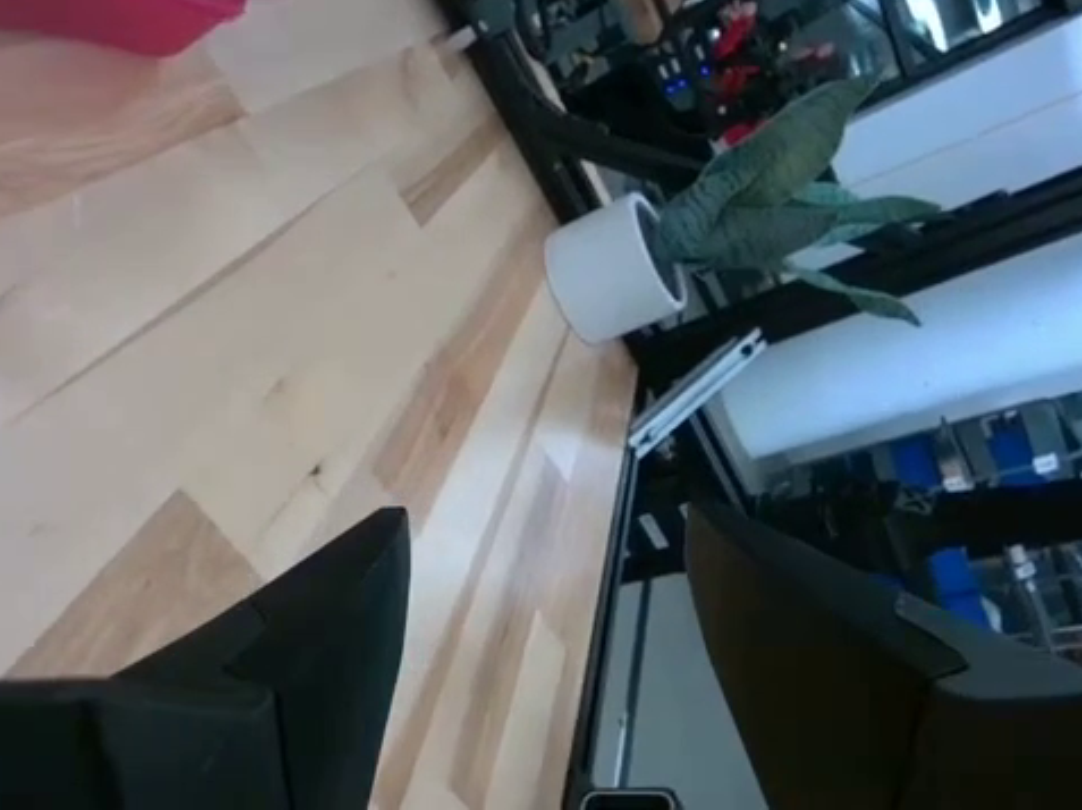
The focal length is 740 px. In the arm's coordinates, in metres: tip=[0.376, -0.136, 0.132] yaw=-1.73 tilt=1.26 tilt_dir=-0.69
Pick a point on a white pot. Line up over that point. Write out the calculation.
White pot: pixel (613, 291)
Where the gripper would land: (19, 679)
Error right in the picture ~ 0.287 m
Error up in the picture ~ 0.331 m
Picture right, in the arm's axes = (cos(yaw), sin(yaw)) = (cos(-1.73), sin(-1.73)) = (-0.159, -0.987)
Picture up, in the arm's axes = (-sin(yaw), cos(yaw)) = (0.987, -0.159)
Move = error right * picture right + error up * picture up = 0.287 * (-0.159, -0.987) + 0.331 * (0.987, -0.159) = (0.281, -0.336) m
Goal = tip + move = (0.376, -0.136) + (0.281, -0.336) = (0.657, -0.472) m
Distance to move = sqrt(0.281**2 + (-0.336)**2) = 0.438 m
Lined up to begin with (within 0.02 m)? 0.438 >= 0.02, so no
